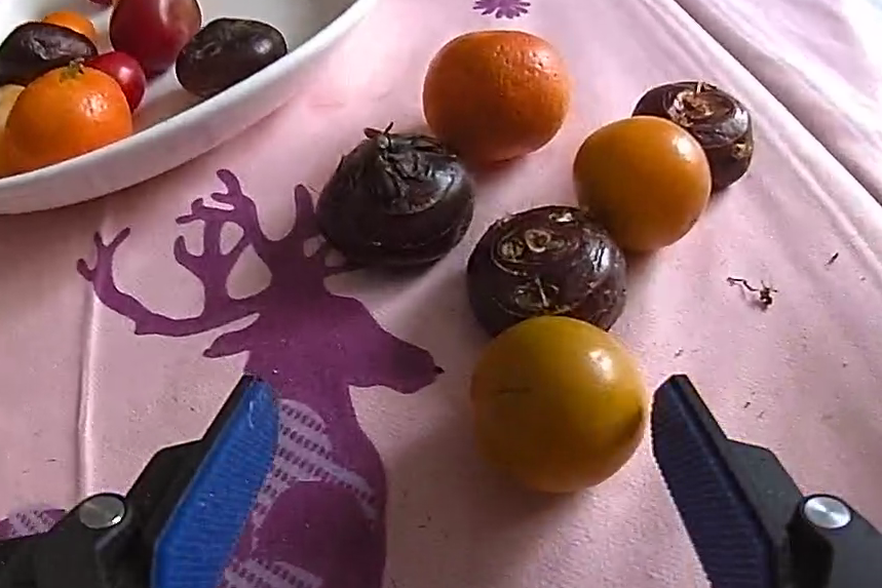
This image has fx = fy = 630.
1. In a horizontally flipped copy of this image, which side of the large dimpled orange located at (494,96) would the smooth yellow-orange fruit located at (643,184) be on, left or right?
left
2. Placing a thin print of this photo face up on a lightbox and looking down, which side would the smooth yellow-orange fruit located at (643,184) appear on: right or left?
right
